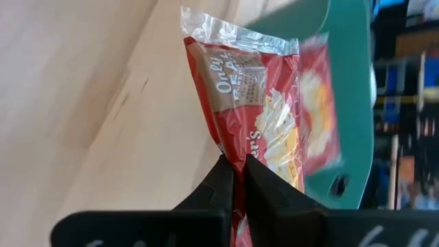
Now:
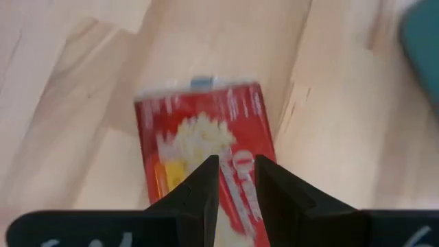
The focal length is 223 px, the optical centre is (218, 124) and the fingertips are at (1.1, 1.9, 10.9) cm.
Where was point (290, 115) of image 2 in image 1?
[121, 105]
